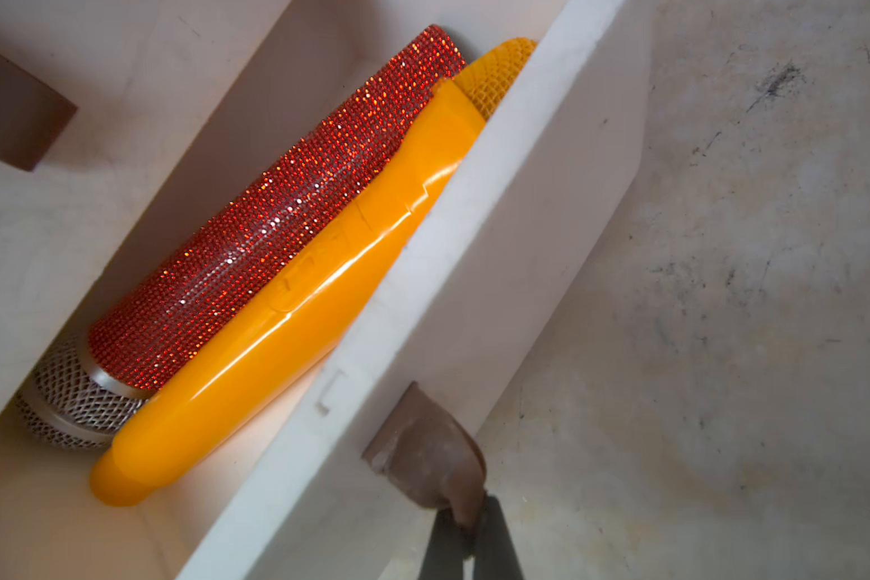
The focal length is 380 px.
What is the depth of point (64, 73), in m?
0.096
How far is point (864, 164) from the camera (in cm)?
18.9
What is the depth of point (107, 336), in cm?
16.0
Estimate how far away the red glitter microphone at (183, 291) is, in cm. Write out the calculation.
True span: about 23.3 cm
Edge pixels: (37, 438), (444, 32)
Apparent span = sqrt((444 - 37)^2 + (438 - 32)^2) = 575 px
Distance from the camera = focal length * true span / apparent span = 380 * 23.3 / 575 = 15.4 cm
